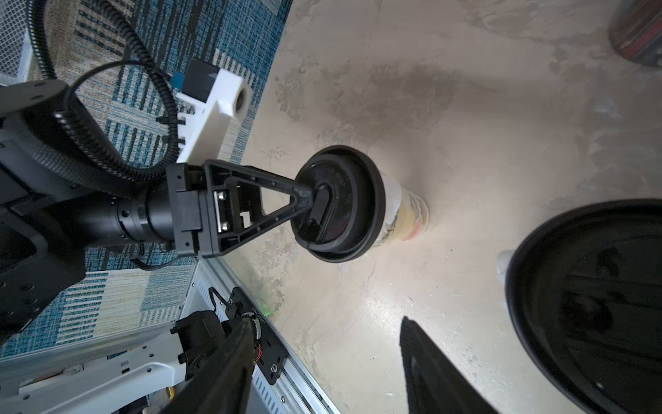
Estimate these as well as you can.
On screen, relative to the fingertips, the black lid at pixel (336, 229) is higher.
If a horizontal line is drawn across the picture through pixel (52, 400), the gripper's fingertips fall above it.
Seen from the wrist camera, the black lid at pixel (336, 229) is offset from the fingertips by 6 mm to the right.
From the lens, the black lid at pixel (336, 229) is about 184 mm away.
